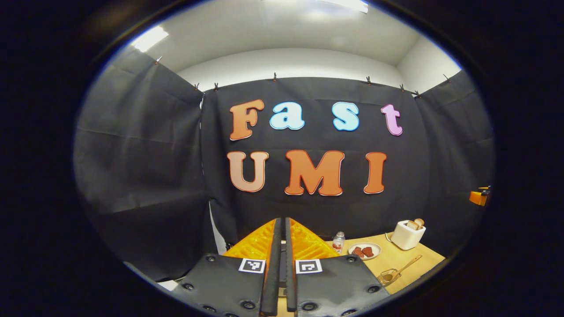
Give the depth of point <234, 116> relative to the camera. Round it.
Around 98 cm.

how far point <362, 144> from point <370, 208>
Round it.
Roughly 50 cm in a straight line.

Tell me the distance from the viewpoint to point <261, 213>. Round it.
92 cm from the camera.

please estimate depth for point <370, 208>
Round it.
Close to 77 cm.

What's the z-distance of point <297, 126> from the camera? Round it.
Roughly 89 cm.

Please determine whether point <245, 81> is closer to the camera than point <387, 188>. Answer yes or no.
no

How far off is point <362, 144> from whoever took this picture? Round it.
Somewhere near 81 cm.

